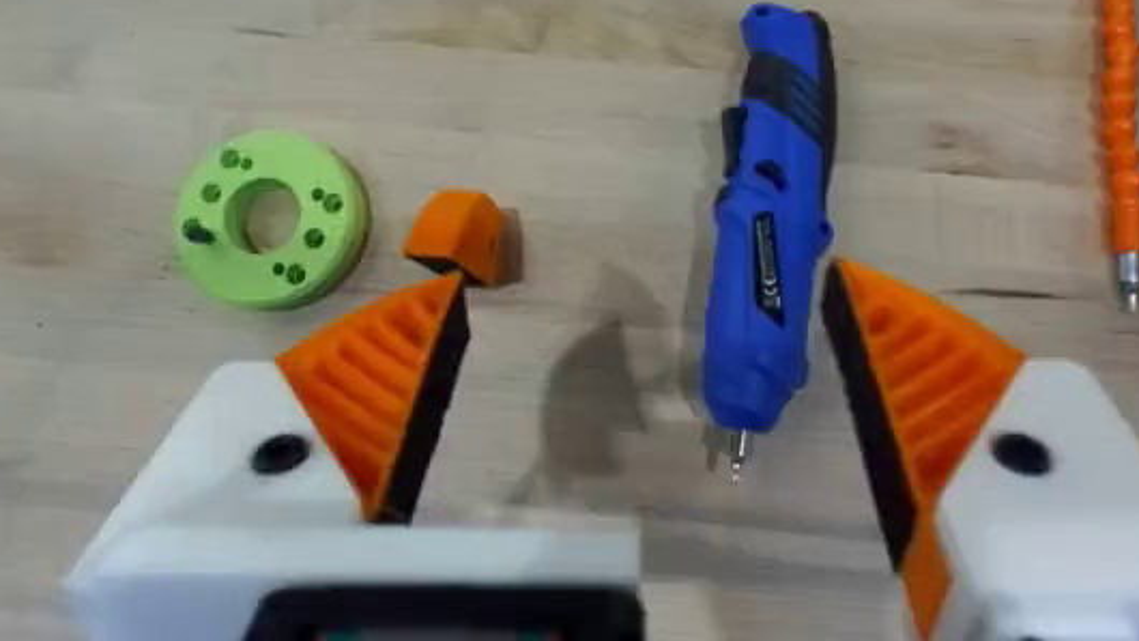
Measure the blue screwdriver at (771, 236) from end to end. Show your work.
Actual span ≈ 20.1 cm
Edge pixels: (756, 432), (789, 10)
Apparent span = √((789 - 756)² + (432 - 10)²) = 423 px
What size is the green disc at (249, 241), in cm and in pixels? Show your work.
Actual span ≈ 9.0 cm
Edge pixels: (203, 289), (336, 155)
Apparent span = √((336 - 203)² + (289 - 155)²) = 189 px
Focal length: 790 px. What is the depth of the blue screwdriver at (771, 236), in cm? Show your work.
Depth = focal length · actual span / apparent span = 790 · 20.1 / 423 = 37.5 cm
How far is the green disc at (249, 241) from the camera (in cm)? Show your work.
Depth = focal length · actual span / apparent span = 790 · 9.0 / 189 = 37.6 cm
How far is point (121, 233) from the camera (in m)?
0.403
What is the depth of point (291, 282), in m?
0.378
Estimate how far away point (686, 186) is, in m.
0.402
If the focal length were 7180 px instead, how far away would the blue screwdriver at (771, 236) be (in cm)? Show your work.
Depth = focal length · actual span / apparent span = 7180 · 20.1 / 423 = 341.2 cm
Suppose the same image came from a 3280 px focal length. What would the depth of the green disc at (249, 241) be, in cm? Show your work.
Depth = focal length · actual span / apparent span = 3280 · 9.0 / 189 = 156.2 cm
